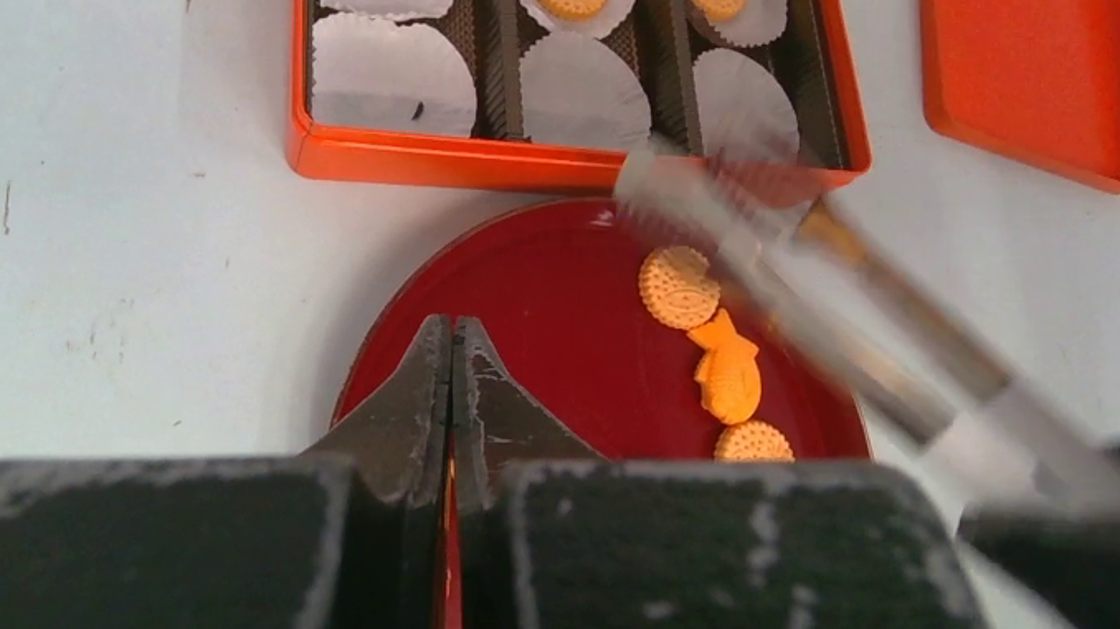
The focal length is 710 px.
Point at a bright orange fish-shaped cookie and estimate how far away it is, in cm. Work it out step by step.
Pixel: (727, 370)
Edges: (717, 313), (737, 423)
Size in pixels = sqrt((737 - 717)**2 + (423 - 313)**2) = 112 px
Physical size ~ 6.1 cm
Depth = focal length * physical size / size in pixels = 710 * 6.1 / 112 = 38.7 cm
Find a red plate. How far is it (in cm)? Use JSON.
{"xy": [537, 271], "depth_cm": 38.2}
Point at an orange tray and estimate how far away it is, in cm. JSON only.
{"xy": [1025, 10], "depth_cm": 56.5}
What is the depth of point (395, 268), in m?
0.364
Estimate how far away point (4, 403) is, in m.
0.300
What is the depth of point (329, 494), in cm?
3.4
